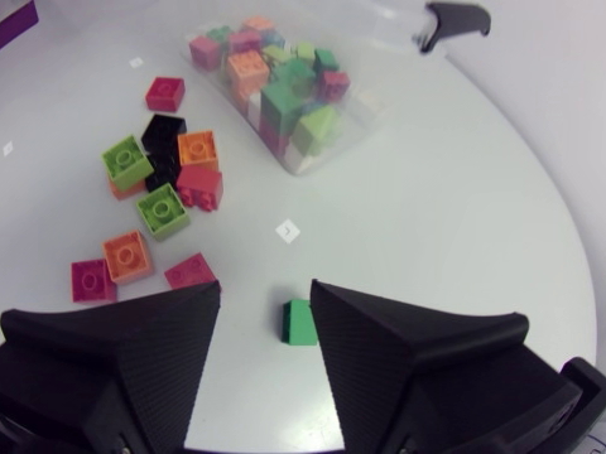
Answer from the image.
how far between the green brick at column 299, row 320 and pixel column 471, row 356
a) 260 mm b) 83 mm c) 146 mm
c) 146 mm
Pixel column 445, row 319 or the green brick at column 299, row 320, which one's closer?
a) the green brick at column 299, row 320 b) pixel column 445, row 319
b) pixel column 445, row 319
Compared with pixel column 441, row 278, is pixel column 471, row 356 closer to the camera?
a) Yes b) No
a) Yes
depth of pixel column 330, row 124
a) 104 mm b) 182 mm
b) 182 mm
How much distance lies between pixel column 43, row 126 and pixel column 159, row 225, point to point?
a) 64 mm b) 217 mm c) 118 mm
b) 217 mm
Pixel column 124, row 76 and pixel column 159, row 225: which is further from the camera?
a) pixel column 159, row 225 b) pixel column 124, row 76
b) pixel column 124, row 76
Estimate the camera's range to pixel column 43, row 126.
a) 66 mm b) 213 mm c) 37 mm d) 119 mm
b) 213 mm
